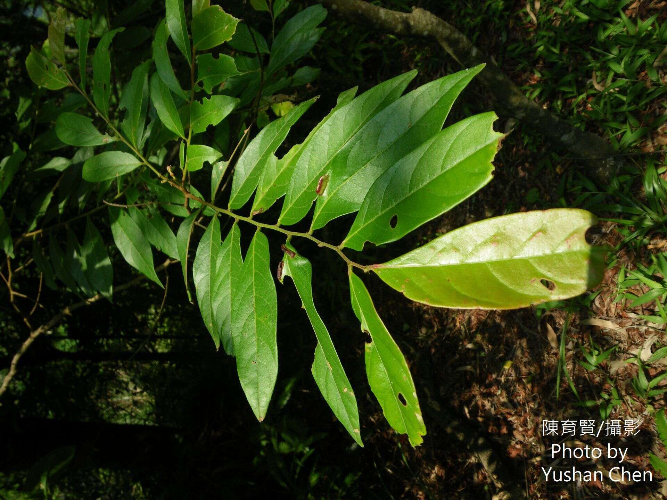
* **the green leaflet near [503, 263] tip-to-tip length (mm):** 110
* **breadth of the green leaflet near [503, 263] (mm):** 44
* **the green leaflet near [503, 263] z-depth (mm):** 264
